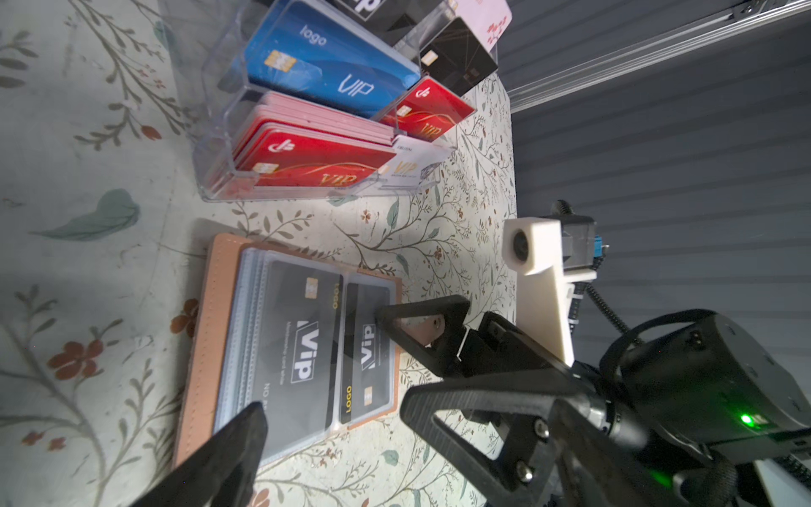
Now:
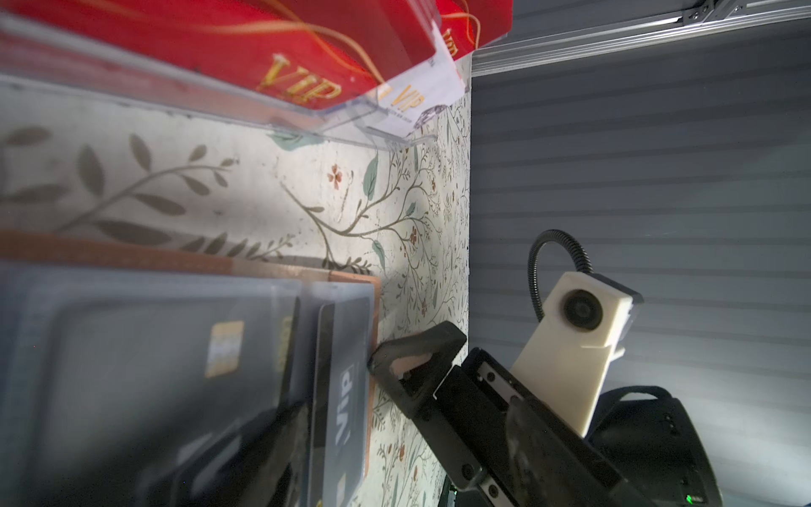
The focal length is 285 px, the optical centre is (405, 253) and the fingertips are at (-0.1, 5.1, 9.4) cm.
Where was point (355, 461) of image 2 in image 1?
[381, 386]
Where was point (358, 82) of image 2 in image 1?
[364, 172]
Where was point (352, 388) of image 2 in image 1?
[373, 337]
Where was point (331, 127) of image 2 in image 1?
[359, 191]
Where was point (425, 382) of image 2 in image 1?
[440, 343]
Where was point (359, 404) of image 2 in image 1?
[380, 350]
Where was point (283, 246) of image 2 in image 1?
[335, 254]
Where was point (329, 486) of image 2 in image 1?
[361, 387]
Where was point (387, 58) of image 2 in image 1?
[374, 161]
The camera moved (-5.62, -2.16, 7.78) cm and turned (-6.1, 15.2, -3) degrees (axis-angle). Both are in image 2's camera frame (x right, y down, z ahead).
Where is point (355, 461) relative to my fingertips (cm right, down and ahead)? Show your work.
Same point in image 1: (381, 386)
Lens distortion: small
With the camera's turn undone = (381, 386) rotated by (6.1, -15.2, 3) degrees = (298, 354)
Disparity in y = 354 - 461 = -107 px
Pixels from centre = 354 - 253 = 101 px
Depth = (focal length * move down - pixels from centre * move ahead) / disparity = (285 * (-2.16) - 101 * 7.78) / (-107) = (-615.6 - 785.78) / (-107) = -1401.38 / (-107) = 13.1 cm
Right of the camera: about -2.3 cm
Down from the camera: about 8.9 cm
From the fingertips = (right, down, depth) - fingertips = (-2.3, 8.9, 13.1) - (-0.1, 5.1, 9.4) = (-2.2, 3.8, 3.7) cm
Between the fingers? no
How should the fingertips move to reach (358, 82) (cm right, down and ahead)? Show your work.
Same point in image 1: (364, 172)
Lens distortion: small
With the camera's turn undone = (364, 172) rotated by (6.1, -15.2, 3) degrees = (284, 126)
Disparity in x = 284 - 358 = -74 px
Pixels from centre = 284 - 405 = -121 px
Depth = (focal length * move right - pixels from centre * move ahead) / disparity = (285 * (-5.62) - (-121) * 7.78) / (-74) = (-1601.7 - (-941.38)) / (-74) = -660.32 / (-74) = 8.9 cm
Right of the camera: about -1.5 cm
Down from the camera: about -5.0 cm
From the fingertips = (right, down, depth) - fingertips = (-1.5, -5.0, 8.9) - (-0.1, 5.1, 9.4) = (-1.4, -10.1, -0.5) cm
Between the fingers? no
